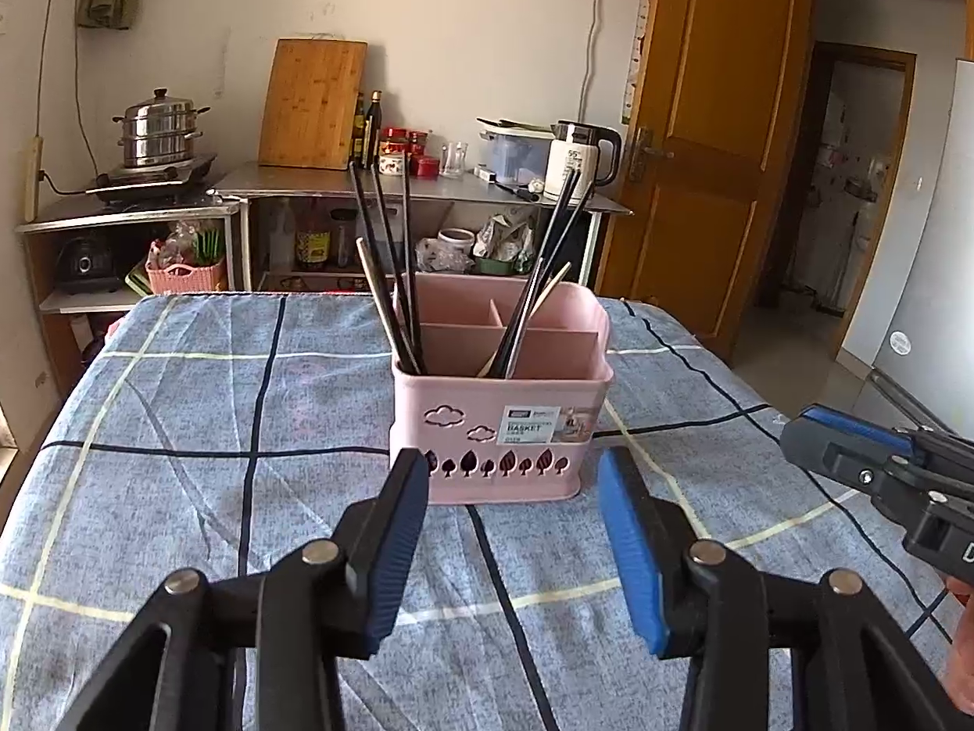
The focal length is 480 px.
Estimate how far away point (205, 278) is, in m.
1.068
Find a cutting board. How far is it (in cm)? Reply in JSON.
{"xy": [315, 104], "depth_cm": 131.1}
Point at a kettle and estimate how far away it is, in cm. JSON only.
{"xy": [581, 155], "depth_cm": 127.7}
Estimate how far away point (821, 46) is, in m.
2.265
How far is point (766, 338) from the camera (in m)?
2.605
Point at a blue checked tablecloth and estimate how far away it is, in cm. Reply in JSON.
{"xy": [205, 424], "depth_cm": 34.3}
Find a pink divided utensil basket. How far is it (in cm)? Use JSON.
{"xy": [503, 424], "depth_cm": 31.3}
